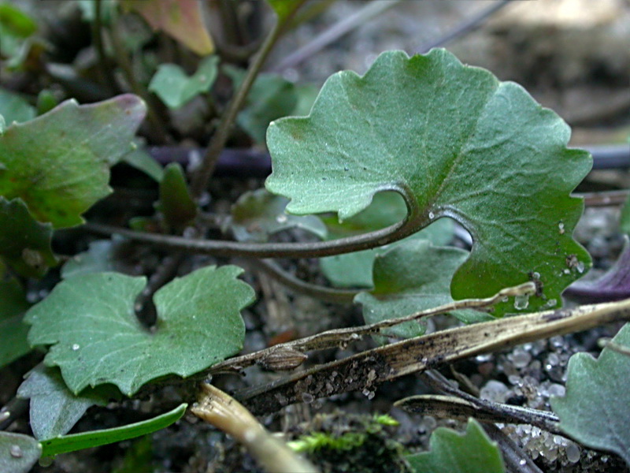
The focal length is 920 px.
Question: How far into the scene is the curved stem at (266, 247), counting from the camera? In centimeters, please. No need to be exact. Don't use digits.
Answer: five centimetres

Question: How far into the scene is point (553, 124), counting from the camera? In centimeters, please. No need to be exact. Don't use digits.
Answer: four centimetres

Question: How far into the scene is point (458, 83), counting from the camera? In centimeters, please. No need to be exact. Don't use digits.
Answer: four centimetres

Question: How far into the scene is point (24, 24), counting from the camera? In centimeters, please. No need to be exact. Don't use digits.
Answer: six centimetres

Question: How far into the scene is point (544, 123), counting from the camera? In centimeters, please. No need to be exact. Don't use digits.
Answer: four centimetres

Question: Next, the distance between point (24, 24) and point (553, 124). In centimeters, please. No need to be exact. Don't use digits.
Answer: four centimetres

